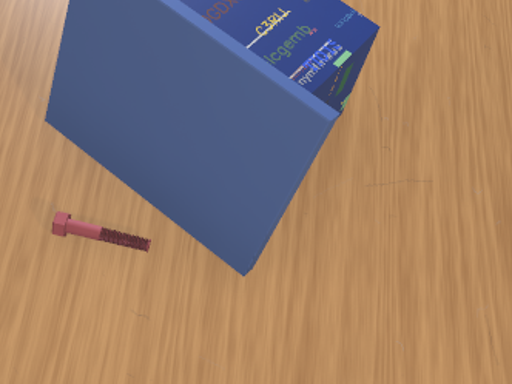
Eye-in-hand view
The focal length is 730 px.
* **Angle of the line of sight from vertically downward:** 34°
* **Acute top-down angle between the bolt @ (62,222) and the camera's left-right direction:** 10°
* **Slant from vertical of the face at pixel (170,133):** 19°
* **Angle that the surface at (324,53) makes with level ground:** 0°
